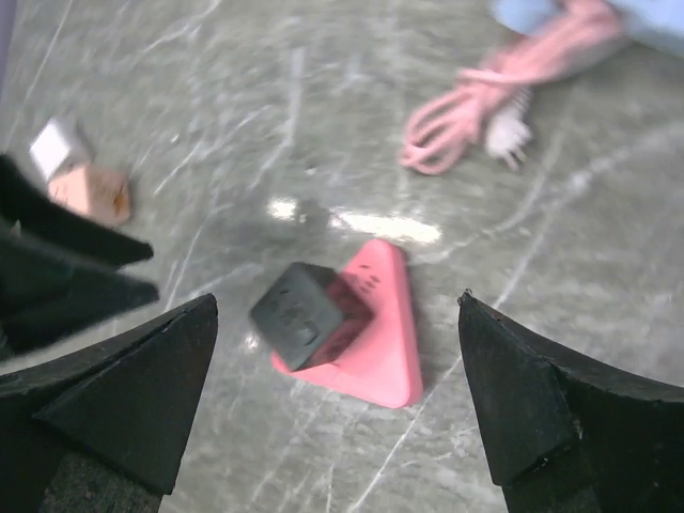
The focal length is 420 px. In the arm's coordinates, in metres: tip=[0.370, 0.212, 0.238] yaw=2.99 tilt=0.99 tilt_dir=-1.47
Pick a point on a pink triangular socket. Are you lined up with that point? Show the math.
Pink triangular socket: at (376, 371)
Spot straight below the gripper: (441, 293)
Gap right in the picture ≈ -0.044 m
Gap up in the picture ≈ -0.059 m
Picture right, in the arm's axes = (cos(yaw), sin(yaw)) = (cos(2.99), sin(2.99)) = (-0.989, 0.151)
Picture up, in the arm's axes = (-sin(yaw), cos(yaw)) = (-0.151, -0.989)
Move = gap right · picture right + gap up · picture up = -0.044 · (-0.989, 0.151) + (-0.059) · (-0.151, -0.989) = (0.052, 0.052) m
Goal = tip + move = (0.370, 0.212) + (0.052, 0.052) = (0.422, 0.264) m
Distance to move = √(0.052² + 0.052²) = 0.074 m
Lined up (within 0.02 m)? 0.074 ≥ 0.02, so no
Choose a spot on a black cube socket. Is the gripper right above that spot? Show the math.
Black cube socket: at (310, 315)
Spot straight below the gripper: (441, 293)
Gap right in the picture ≈ -0.075 m
Gap up in the picture ≈ -0.013 m
Picture right, in the arm's axes = (cos(yaw), sin(yaw)) = (cos(2.99), sin(2.99)) = (-0.989, 0.151)
Picture up, in the arm's axes = (-sin(yaw), cos(yaw)) = (-0.151, -0.989)
Move = gap right · picture right + gap up · picture up = -0.075 · (-0.989, 0.151) + (-0.013) · (-0.151, -0.989) = (0.076, 0.002) m
Goal = tip + move = (0.370, 0.212) + (0.076, 0.002) = (0.446, 0.214) m
Distance to move = √(0.076² + 0.002²) = 0.076 m
Lined up (within 0.02 m)? 0.076 ≥ 0.02, so no
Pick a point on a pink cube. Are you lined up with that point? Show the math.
Pink cube: at (93, 192)
Spot straight below the gripper: (441, 293)
Gap right in the picture ≈ -0.354 m
Gap up in the picture ≈ 0.105 m
Picture right, in the arm's axes = (cos(yaw), sin(yaw)) = (cos(2.99), sin(2.99)) = (-0.989, 0.151)
Picture up, in the arm's axes = (-sin(yaw), cos(yaw)) = (-0.151, -0.989)
Move = gap right · picture right + gap up · picture up = -0.354 · (-0.989, 0.151) + 0.105 · (-0.151, -0.989) = (0.334, -0.157) m
Goal = tip + move = (0.370, 0.212) + (0.334, -0.157) = (0.704, 0.055) m
Distance to move = √(0.334² + (-0.157)²) = 0.369 m
Lined up (within 0.02 m)? 0.369 ≥ 0.02, so no
